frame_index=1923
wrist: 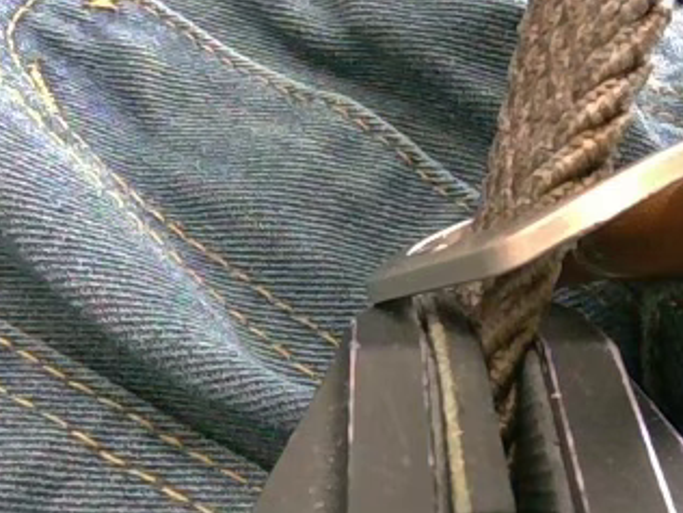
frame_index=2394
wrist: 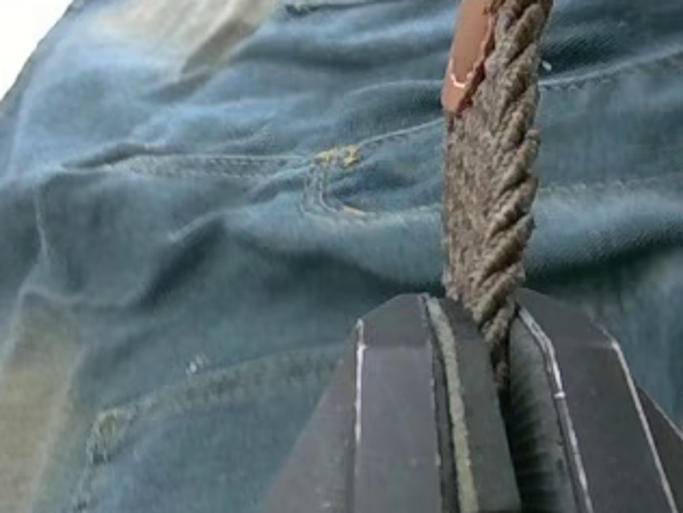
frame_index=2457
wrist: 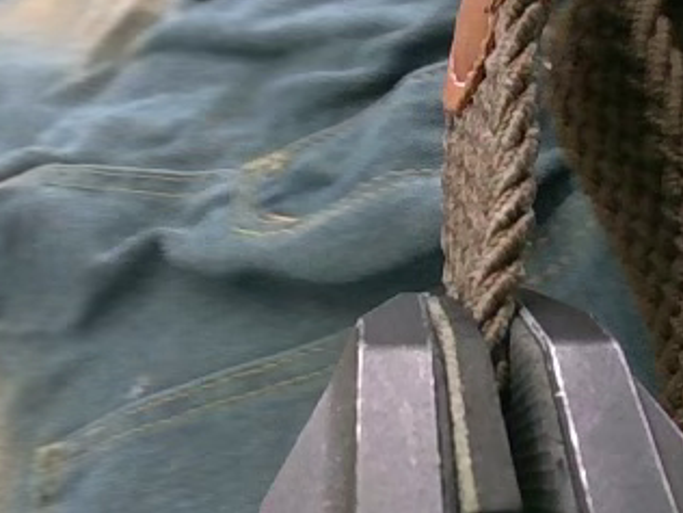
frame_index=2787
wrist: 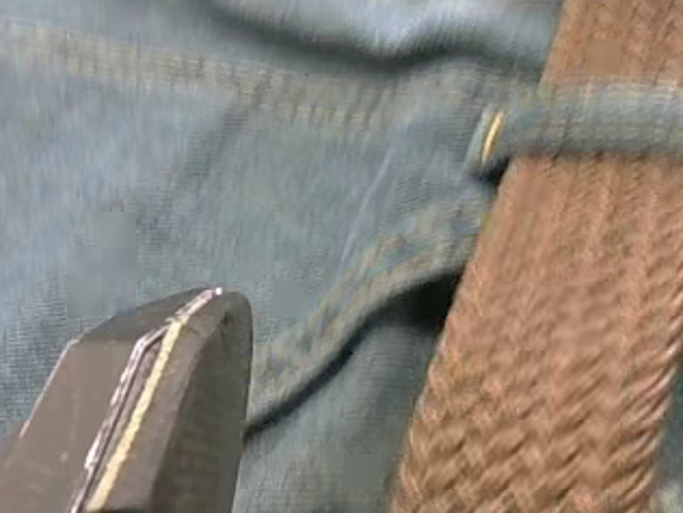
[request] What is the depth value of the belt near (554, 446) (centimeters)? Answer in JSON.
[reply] {"estimate_cm": 10.4}
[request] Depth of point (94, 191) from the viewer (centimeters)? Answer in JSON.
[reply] {"estimate_cm": 20.7}
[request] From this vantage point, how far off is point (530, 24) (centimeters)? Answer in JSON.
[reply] {"estimate_cm": 19.1}
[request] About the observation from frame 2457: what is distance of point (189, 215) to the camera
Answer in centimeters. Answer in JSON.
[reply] {"estimate_cm": 25.0}
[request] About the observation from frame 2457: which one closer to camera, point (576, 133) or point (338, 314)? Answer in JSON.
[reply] {"estimate": "point (576, 133)"}
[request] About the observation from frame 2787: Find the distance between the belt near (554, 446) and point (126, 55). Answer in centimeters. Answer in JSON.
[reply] {"estimate_cm": 16.7}
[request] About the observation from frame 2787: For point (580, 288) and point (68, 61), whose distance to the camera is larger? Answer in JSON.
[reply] {"estimate": "point (68, 61)"}
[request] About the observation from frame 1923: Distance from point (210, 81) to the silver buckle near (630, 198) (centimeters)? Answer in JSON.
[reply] {"estimate_cm": 9.0}
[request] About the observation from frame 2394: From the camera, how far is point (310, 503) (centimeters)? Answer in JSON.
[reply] {"estimate_cm": 6.3}
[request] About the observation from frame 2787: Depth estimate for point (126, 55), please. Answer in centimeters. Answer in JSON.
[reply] {"estimate_cm": 22.8}
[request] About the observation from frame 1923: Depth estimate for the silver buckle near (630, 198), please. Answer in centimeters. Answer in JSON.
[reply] {"estimate_cm": 6.8}
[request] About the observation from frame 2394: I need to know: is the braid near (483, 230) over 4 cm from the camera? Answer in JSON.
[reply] {"estimate": true}
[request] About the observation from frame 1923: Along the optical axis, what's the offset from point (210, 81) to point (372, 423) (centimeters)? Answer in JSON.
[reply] {"estimate_cm": -7.8}
